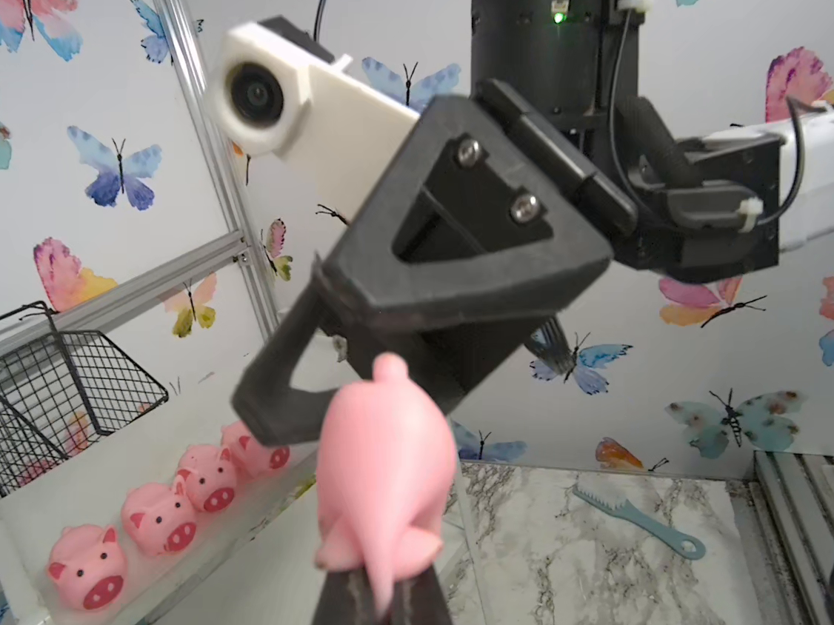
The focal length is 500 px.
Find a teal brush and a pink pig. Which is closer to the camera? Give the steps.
Teal brush: at (608, 498), depth ≈ 67.2 cm
Pink pig: at (361, 510), depth ≈ 7.8 cm
Comparison: 7.8 < 67.2
Closer to the camera: pink pig
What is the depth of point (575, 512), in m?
0.67
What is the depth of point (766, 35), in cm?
51.2
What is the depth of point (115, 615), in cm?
23.8
